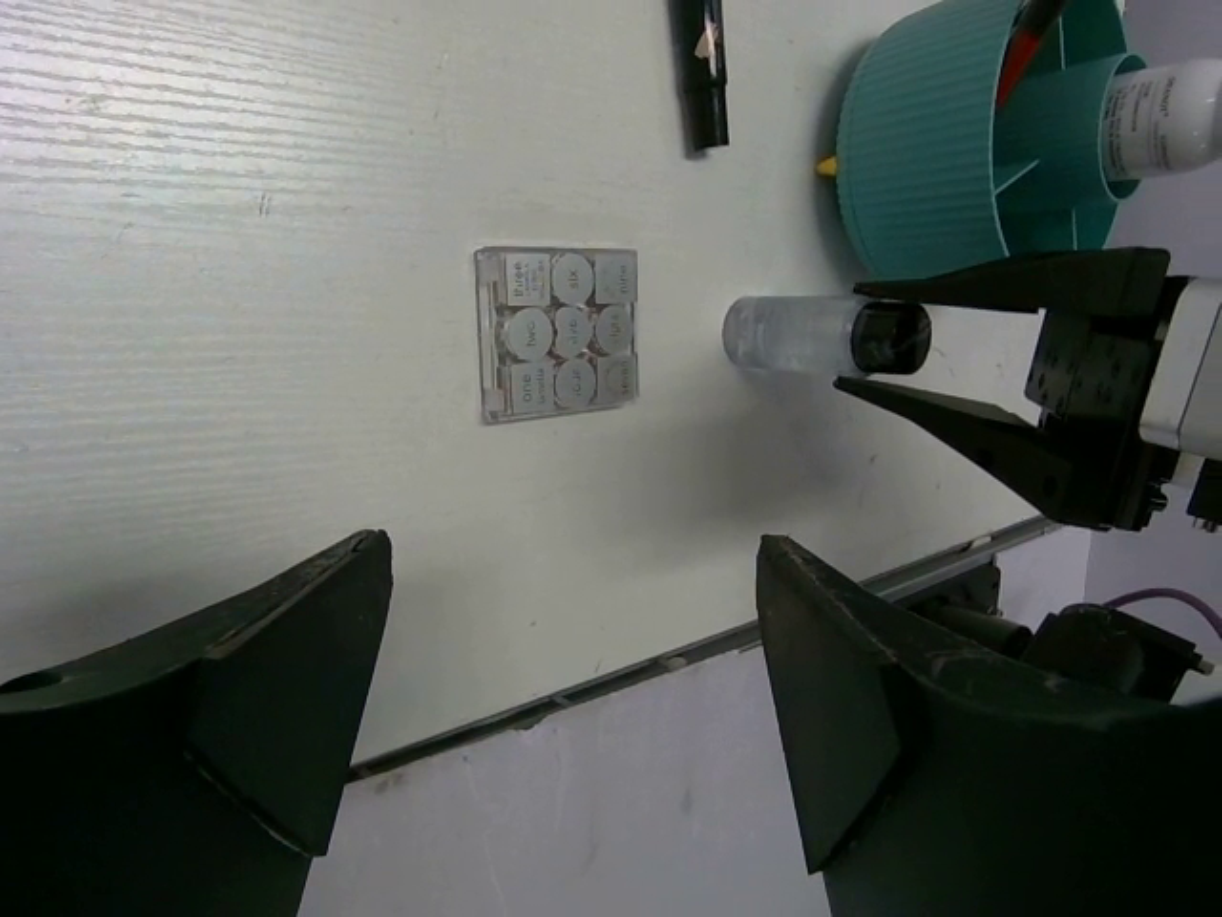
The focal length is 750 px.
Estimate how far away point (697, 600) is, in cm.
38.5
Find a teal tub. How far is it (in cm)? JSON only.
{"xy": [934, 172], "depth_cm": 33.3}
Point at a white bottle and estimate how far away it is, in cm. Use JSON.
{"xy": [1169, 113], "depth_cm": 30.0}
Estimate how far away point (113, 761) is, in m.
0.066
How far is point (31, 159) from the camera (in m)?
0.199
